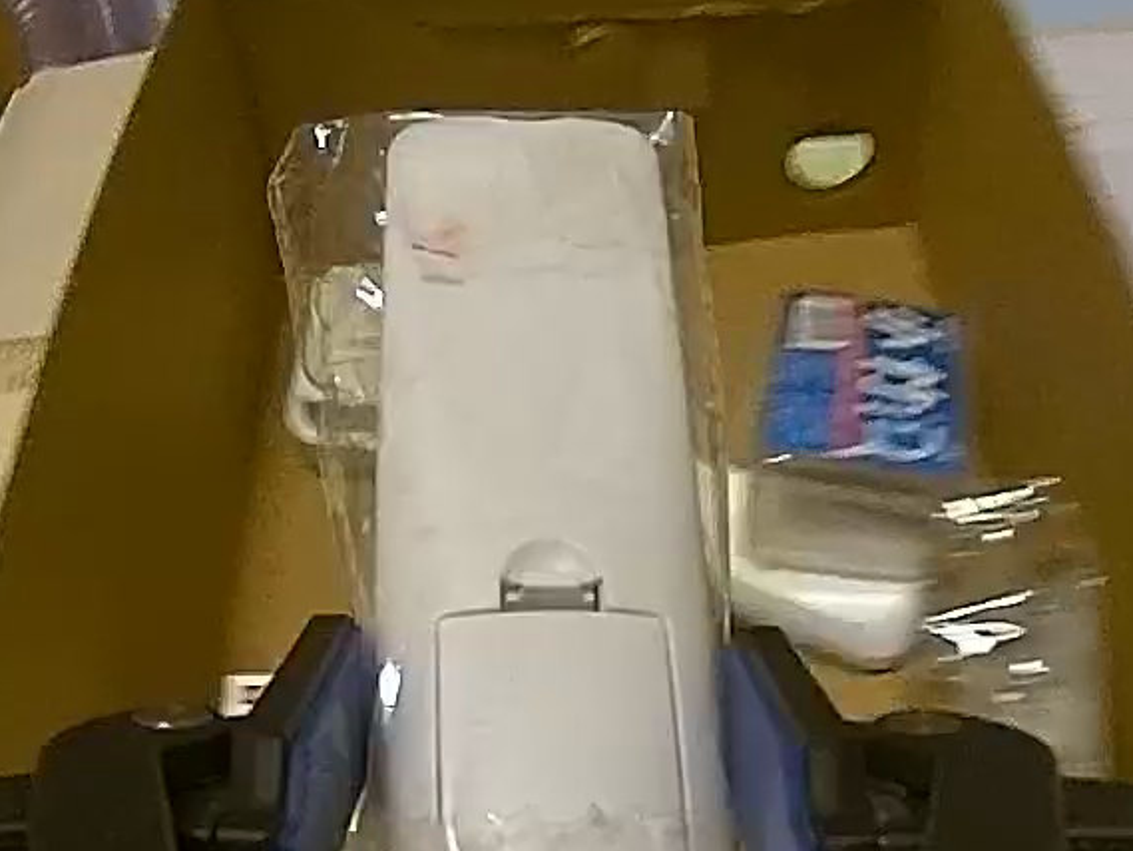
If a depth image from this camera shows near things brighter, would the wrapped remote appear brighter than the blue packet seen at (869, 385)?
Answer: yes
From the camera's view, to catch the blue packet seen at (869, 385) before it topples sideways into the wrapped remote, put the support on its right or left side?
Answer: left
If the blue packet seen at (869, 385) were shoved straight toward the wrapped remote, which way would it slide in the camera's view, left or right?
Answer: left
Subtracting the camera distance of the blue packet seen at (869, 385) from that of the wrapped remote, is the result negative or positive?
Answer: negative
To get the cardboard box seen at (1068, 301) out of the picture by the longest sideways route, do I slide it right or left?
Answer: left
